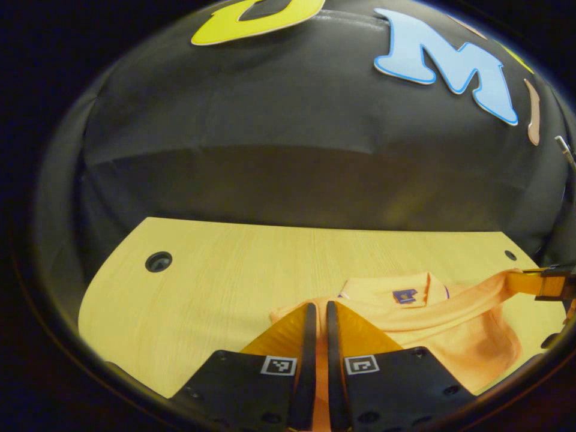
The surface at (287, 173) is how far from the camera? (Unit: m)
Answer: The depth is 0.336 m.
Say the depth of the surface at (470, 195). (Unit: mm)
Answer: About 309 mm from the camera.
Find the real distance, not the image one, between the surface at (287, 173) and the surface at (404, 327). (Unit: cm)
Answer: About 32.7 cm, straight-line.
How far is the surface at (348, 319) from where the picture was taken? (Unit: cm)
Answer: It's about 10.9 cm away.
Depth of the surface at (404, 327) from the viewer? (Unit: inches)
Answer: 6.4 in from the camera.
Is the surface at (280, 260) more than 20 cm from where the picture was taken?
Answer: yep
